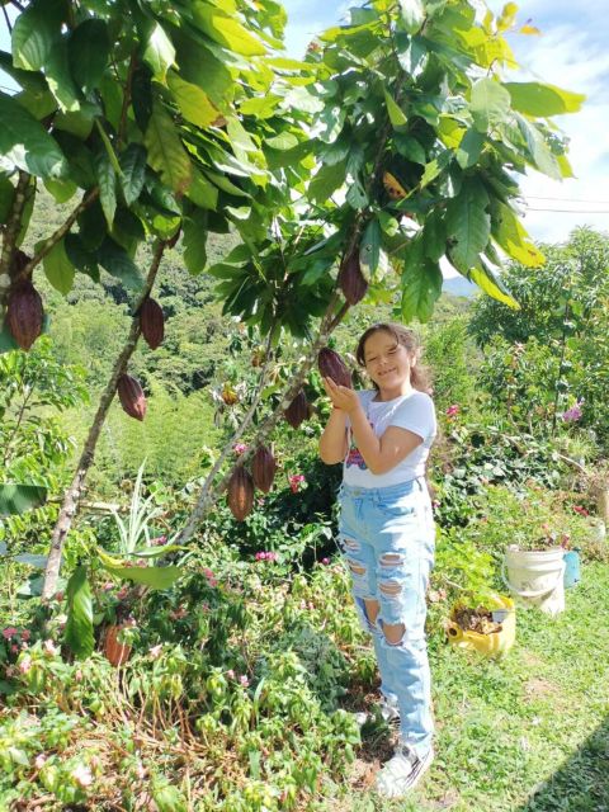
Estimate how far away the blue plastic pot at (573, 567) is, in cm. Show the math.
Edges: (572, 550), (572, 587)
Actual span: about 22.1 cm
Span in the image = 587 - 550 = 37 px
Focal length: about 630 px
Distance from the camera = focal length * actual span / span in the image = 630 * 22.1 / 37 = 376.3 cm
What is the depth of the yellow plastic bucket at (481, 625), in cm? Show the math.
Edges: (446, 626), (516, 626)
Actual span: about 28.5 cm
Span in the image = 516 - 446 = 70 px
Distance from the camera = focal length * actual span / span in the image = 630 * 28.5 / 70 = 256.5 cm
